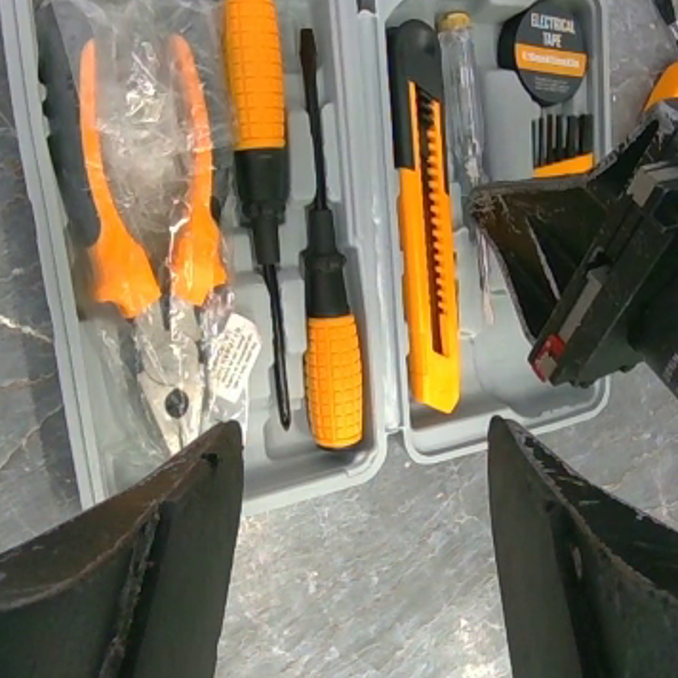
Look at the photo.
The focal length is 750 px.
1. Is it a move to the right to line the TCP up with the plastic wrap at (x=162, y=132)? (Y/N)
N
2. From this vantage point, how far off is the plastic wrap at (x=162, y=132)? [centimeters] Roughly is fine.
25 cm
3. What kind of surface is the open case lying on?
It is lying on a grey, stone-like surface with pale veins.
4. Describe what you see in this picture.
An open grey tool case holds orange and black hand tools, including pliers in clear plastic, screwdrivers and a utility knife, along with a roll of electrical tape. Dark gripper fingers show at the bottom of the view, and another black device reaches in from the right.
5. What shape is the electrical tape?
The electrical tape is round, like a flat disc.
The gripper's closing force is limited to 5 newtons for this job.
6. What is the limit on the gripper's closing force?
The closing force is limited to 5 newtons.
